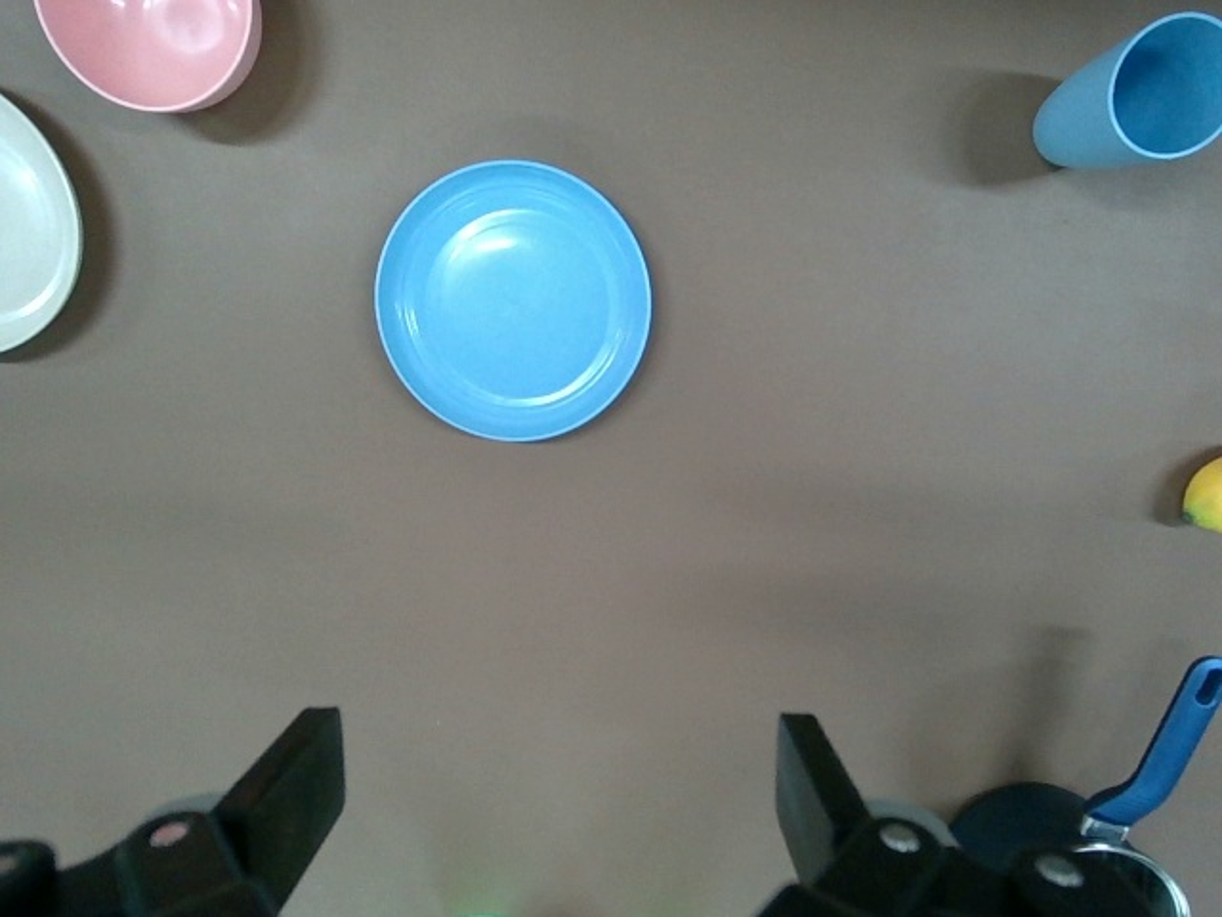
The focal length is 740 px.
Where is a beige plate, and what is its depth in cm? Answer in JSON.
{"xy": [29, 220], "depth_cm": 53.5}
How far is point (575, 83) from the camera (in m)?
0.52
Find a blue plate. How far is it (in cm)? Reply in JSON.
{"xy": [510, 300], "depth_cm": 55.0}
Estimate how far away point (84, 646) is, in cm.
61.7
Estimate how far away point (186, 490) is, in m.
0.59
